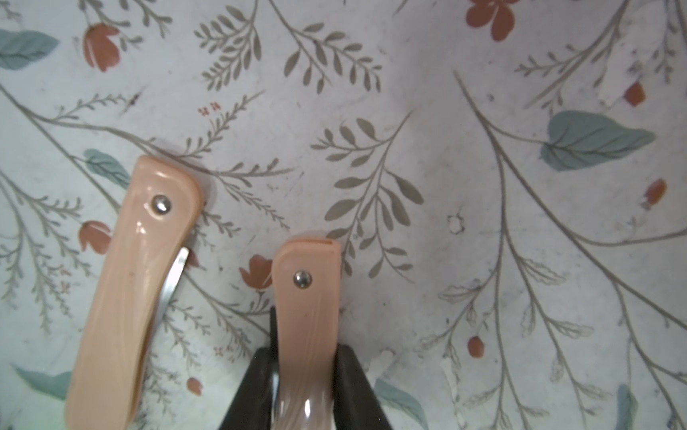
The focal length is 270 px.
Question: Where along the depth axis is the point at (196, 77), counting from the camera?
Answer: 3.0 inches

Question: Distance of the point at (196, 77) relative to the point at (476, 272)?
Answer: 4.2 inches

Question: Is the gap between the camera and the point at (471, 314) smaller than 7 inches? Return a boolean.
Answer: true

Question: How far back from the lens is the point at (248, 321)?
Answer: 3.5 inches

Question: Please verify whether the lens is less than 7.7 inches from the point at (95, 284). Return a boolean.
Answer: true

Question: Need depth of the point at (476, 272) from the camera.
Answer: 3.8 inches

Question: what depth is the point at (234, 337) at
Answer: 3.5 inches

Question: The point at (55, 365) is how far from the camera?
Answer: 3.4 inches

